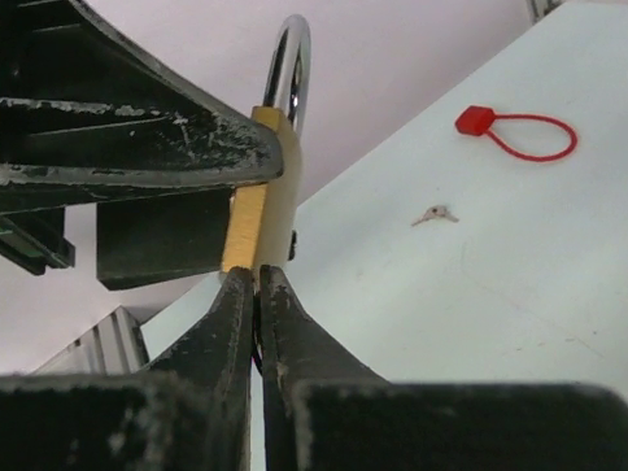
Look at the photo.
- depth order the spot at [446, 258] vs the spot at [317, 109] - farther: The spot at [317, 109].
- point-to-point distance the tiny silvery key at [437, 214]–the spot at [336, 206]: 0.135 metres.
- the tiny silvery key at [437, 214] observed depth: 0.578 metres.
